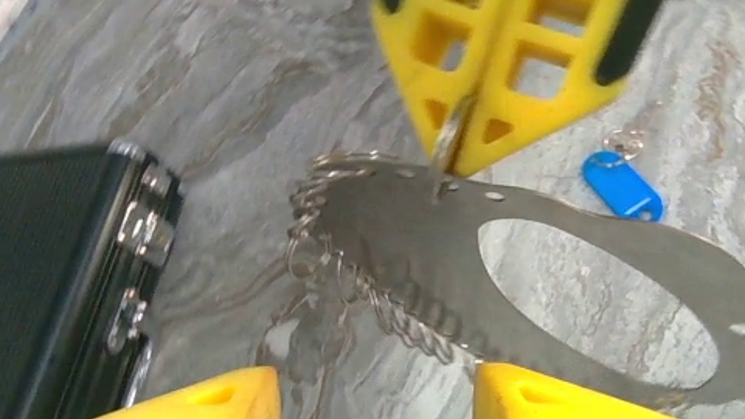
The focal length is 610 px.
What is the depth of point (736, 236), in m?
0.282
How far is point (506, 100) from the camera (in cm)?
11.7
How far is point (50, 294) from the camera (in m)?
0.321
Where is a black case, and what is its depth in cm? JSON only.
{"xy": [10, 272], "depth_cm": 34.1}
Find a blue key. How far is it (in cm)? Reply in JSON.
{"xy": [613, 179], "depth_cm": 31.3}
